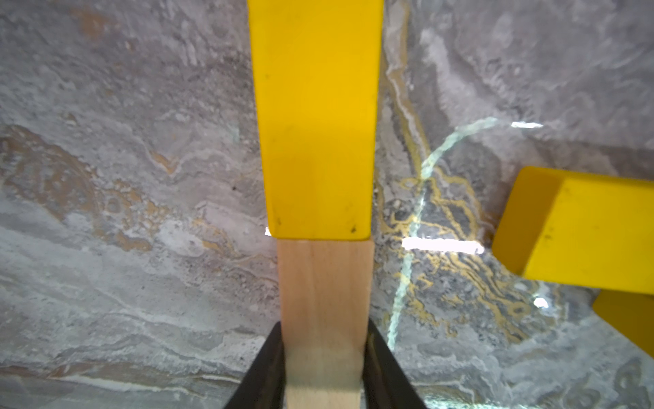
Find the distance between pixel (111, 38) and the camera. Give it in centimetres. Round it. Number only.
7
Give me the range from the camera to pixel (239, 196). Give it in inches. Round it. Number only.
3
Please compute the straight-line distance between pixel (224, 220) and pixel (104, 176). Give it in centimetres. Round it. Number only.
4
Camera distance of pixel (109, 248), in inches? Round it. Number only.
4
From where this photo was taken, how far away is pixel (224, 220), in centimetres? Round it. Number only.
8
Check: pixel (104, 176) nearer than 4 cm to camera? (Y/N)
N
